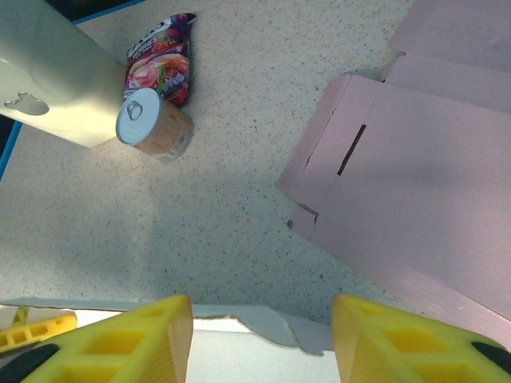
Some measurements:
**If the snack packet located at (160, 68) were moved farther out on its current side of the gripper, which way would it go in the image, left or right? Format: JSON**
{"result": "left"}

**To pass between the snack packet located at (160, 68) and the knife block located at (48, 72) without going around either, which side of the knife block located at (48, 72) should the fingers skim past, left or right? Format: JSON**
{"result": "right"}

